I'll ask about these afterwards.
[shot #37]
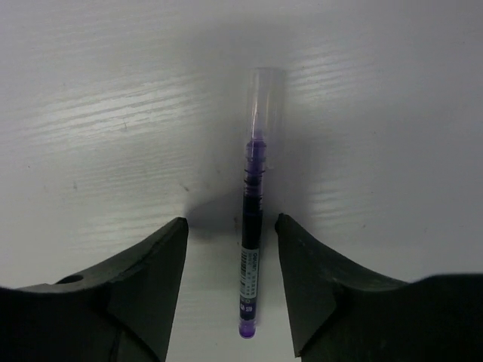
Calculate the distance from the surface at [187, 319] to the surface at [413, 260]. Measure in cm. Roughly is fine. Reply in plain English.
Taking depth into account, the surface at [187, 319] and the surface at [413, 260] are 13 centimeters apart.
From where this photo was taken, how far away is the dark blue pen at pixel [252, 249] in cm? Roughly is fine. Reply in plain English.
From the lens, the dark blue pen at pixel [252, 249] is about 15 centimeters away.
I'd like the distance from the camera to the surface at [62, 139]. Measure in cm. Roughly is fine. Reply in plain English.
The surface at [62, 139] has a depth from the camera of 14 centimeters.
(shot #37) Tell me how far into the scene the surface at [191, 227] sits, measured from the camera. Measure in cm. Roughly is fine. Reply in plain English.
The estimated depth of the surface at [191, 227] from the camera is 15 centimeters.
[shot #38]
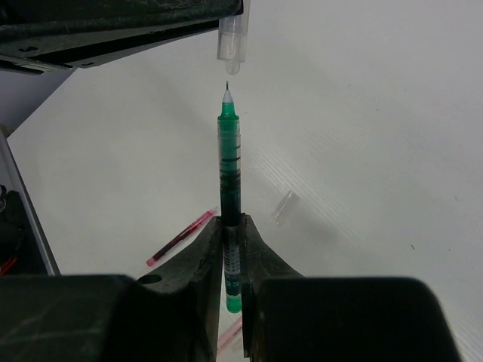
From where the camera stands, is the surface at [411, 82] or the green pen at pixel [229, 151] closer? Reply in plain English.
Out of the surface at [411, 82] and the green pen at pixel [229, 151], closest to the camera is the green pen at pixel [229, 151].
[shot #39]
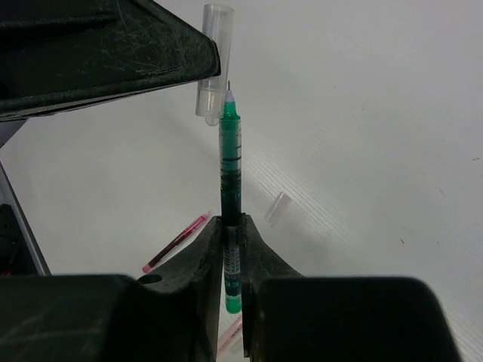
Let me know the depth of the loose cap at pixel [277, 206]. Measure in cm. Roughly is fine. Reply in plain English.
The loose cap at pixel [277, 206] has a depth from the camera of 37 centimeters.
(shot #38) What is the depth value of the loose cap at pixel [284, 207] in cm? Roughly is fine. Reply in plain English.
The distance from the camera to the loose cap at pixel [284, 207] is 36 centimeters.
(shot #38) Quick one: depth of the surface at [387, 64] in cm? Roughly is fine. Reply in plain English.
The surface at [387, 64] sits 37 centimeters from the camera.
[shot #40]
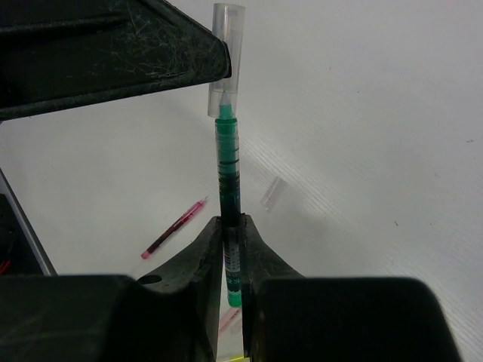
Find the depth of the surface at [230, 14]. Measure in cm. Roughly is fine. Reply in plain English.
The surface at [230, 14] lies at roughly 11 centimeters from the camera.
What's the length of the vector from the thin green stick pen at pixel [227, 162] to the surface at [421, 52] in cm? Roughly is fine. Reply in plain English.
The thin green stick pen at pixel [227, 162] and the surface at [421, 52] sit about 35 centimeters from each other.
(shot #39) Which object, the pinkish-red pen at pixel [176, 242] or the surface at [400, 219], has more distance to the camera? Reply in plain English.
From the camera's viewpoint, the farther of the pinkish-red pen at pixel [176, 242] and the surface at [400, 219] is the pinkish-red pen at pixel [176, 242].
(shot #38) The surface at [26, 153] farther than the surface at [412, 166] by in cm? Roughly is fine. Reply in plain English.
Taking the surface at [412, 166] as the reference, the surface at [26, 153] is farther away by 25 centimeters.
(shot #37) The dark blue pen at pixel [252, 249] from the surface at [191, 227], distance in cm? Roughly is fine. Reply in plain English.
The direct distance between the dark blue pen at pixel [252, 249] and the surface at [191, 227] works out to 3 centimeters.
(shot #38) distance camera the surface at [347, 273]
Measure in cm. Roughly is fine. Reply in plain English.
The z-distance from the camera to the surface at [347, 273] is 32 centimeters.
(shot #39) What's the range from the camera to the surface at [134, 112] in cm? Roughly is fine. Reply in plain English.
The distance between the lens and the surface at [134, 112] is 51 centimeters.
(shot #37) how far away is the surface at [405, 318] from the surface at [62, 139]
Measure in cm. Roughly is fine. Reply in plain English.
The surface at [405, 318] lies at a distance from the surface at [62, 139] of about 15 centimeters.
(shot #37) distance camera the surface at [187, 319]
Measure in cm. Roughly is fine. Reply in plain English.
The distance from the camera to the surface at [187, 319] comes out to 17 centimeters.
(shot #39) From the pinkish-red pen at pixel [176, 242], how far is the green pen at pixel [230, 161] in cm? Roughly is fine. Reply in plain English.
The green pen at pixel [230, 161] lies at a distance from the pinkish-red pen at pixel [176, 242] of about 29 centimeters.
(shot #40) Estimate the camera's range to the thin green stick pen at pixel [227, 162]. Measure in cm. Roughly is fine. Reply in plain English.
The distance from the camera to the thin green stick pen at pixel [227, 162] is 12 centimeters.
